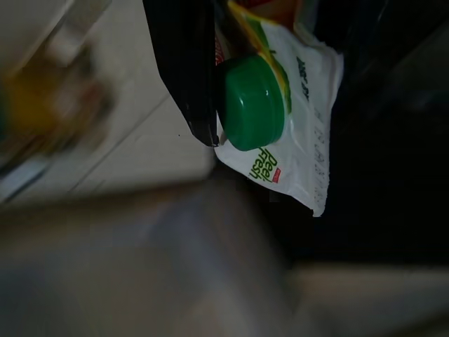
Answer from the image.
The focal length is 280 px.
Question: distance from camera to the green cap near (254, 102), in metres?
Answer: 0.070 metres.

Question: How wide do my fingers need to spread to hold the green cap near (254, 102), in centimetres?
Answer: 1.8 centimetres.

